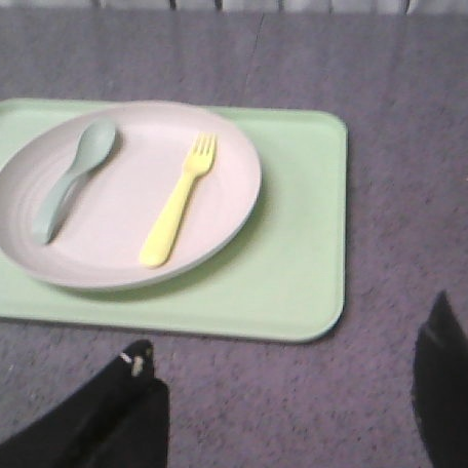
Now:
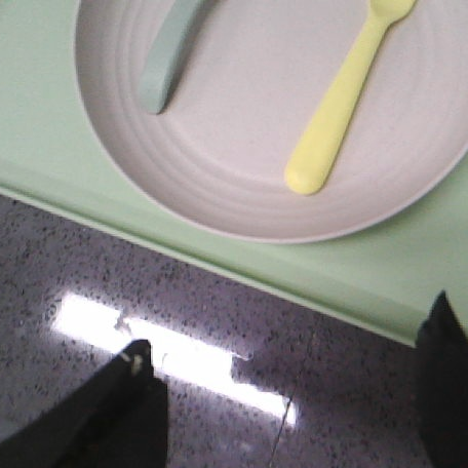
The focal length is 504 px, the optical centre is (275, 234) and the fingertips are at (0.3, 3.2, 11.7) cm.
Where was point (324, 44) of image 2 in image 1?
[158, 192]
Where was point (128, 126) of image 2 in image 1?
[26, 255]
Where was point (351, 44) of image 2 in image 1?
[175, 189]
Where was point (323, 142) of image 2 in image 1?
[163, 235]
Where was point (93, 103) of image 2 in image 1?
[2, 243]
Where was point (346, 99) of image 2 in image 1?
[174, 215]
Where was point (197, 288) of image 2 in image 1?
[80, 345]
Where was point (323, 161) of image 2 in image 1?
[164, 246]
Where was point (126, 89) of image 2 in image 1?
[23, 235]
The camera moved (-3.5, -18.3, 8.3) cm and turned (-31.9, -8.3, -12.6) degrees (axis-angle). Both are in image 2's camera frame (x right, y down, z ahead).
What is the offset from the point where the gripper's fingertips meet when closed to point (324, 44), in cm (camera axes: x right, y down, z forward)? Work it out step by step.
In image 1: (158, 192)
Lens distortion: small
Corrected for the turn = (158, 192) rotated by (31.9, 8.3, 12.6) degrees = (266, -158)
Disparity in y = -158 − 44 = -202 px
Pixels from centre = -158 − 234 = -392 px
Depth = (focal length × move down − pixels from centre × move ahead) ÷ disparity = (504 × (-18.3) − (-392) × 8.3) ÷ (-202) = (-9223.2 − (-3253.6)) ÷ (-202) = -5969.6 ÷ (-202) = 29.6 cm
Right of the camera = (x − centre x) × depth ÷ focal length = (324 − 275) × 29.6 ÷ 504 = 2.9 cm
Down from the camera = (y − centre y) × depth ÷ focal length = (44 − 234) × 29.6 ÷ 504 = -11.2 cm
From the fingertips = (right, down, depth) − fingertips = (2.9, -11.2, 29.6) − (0.3, 3.2, 11.7) = (2.6, -14.4, 17.9) cm
Would the fingertips close on that exact spot? no
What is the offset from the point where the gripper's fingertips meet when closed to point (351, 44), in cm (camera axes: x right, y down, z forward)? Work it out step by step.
In image 1: (175, 189)
Lens distortion: small
Corrected for the turn = (175, 189) rotated by (31.9, 8.3, 12.6) degrees = (286, -159)
Disparity in y = -159 − 44 = -203 px
Pixels from centre = -159 − 234 = -393 px
Depth = (focal length × move down − pixels from centre × move ahead) ÷ disparity = (504 × (-18.3) − (-393) × 8.3) ÷ (-203) = (-9223.2 − (-3261.9)) ÷ (-203) = -5961.3 ÷ (-203) = 29.4 cm
Right of the camera = (x − centre x) × depth ÷ focal length = (351 − 275) × 29.4 ÷ 504 = 4.4 cm
Down from the camera = (y − centre y) × depth ÷ focal length = (44 − 234) × 29.4 ÷ 504 = -11.1 cm
From the fingertips = (right, down, depth) − fingertips = (4.4, -11.1, 29.4) − (0.3, 3.2, 11.7) = (4.1, -14.3, 17.7) cm
Would the fingertips close on that exact spot? no
